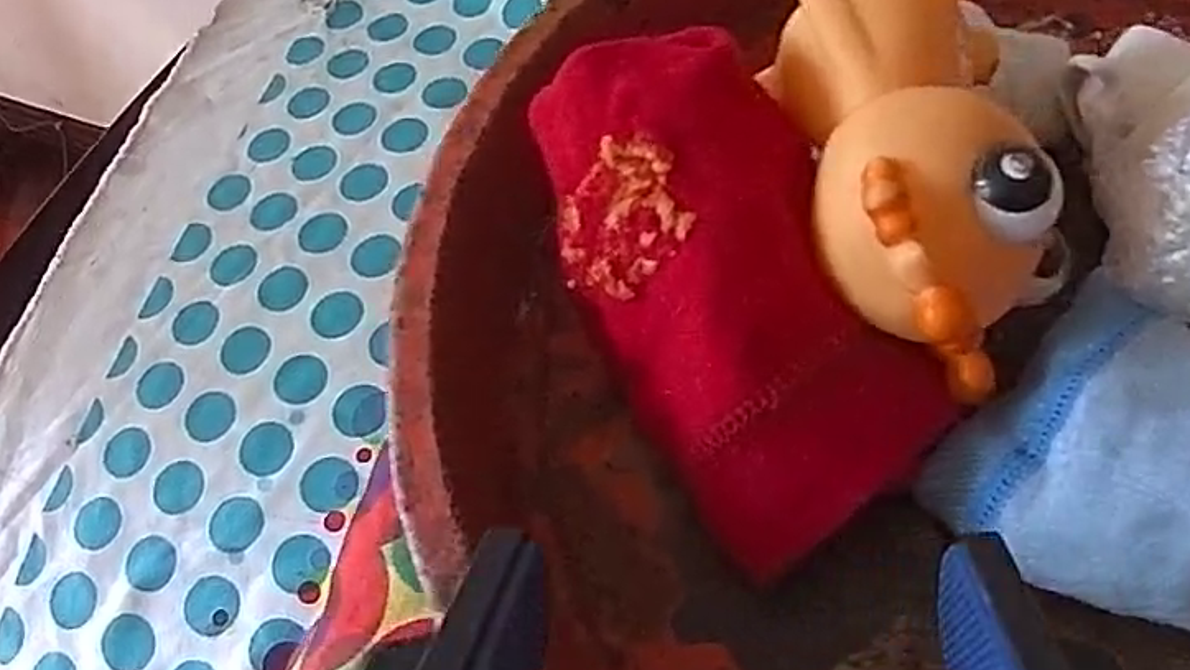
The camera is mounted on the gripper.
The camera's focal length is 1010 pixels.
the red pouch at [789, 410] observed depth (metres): 0.174
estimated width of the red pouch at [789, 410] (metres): 0.044
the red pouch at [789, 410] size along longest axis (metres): 0.098
